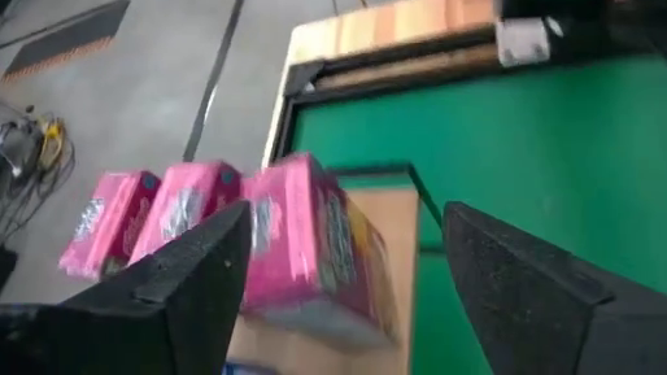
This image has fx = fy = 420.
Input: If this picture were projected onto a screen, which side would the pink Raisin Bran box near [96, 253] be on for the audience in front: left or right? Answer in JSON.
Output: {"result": "left"}
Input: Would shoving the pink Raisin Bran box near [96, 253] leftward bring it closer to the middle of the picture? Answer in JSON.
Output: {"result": "no"}
